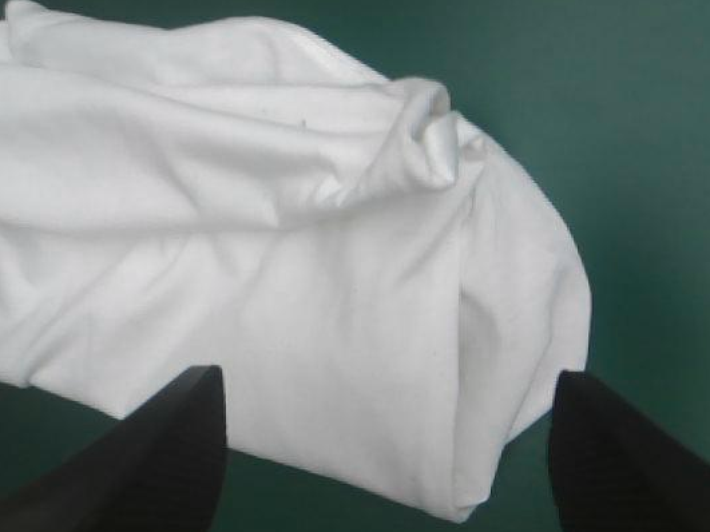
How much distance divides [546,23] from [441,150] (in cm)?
7.8

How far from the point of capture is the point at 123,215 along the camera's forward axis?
0.26 m

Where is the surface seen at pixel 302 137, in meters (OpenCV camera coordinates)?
(-0.017, -0.042, 0.214)

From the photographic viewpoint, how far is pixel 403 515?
9.93 inches

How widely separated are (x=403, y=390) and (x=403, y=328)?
2.1cm

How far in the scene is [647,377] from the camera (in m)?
0.22

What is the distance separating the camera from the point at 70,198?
0.864 ft

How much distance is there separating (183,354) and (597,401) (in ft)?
0.66

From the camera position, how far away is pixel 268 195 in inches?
9.00

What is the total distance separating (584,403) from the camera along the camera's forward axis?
104 mm

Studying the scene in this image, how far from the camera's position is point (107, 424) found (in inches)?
11.65

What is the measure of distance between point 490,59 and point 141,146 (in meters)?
0.13

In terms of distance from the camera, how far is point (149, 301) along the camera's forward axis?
0.27 m

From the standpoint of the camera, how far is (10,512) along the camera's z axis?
7.5 centimetres

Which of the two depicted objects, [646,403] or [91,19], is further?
[91,19]

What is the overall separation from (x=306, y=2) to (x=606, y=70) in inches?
4.58

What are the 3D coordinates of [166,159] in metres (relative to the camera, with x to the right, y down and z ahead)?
(-0.067, -0.038, 0.237)

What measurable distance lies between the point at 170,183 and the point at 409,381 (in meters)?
0.11

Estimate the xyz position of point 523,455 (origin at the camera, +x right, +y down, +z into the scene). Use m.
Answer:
(0.059, 0.066, 0.232)
